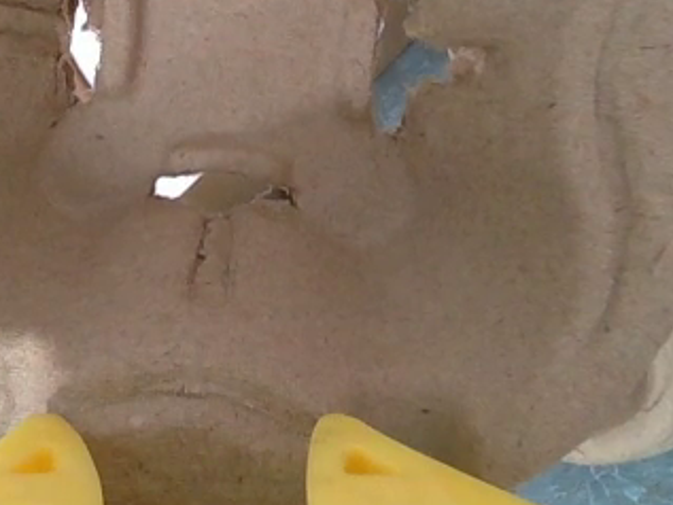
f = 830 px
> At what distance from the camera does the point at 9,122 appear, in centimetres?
9.8 cm
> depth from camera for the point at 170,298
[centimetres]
10.0 cm
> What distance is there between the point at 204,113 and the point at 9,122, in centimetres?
2.7 cm
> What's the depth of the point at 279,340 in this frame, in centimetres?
10.0 cm
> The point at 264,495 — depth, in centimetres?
9.5 cm
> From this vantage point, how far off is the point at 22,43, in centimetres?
9.6 cm
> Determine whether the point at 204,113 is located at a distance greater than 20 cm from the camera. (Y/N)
N
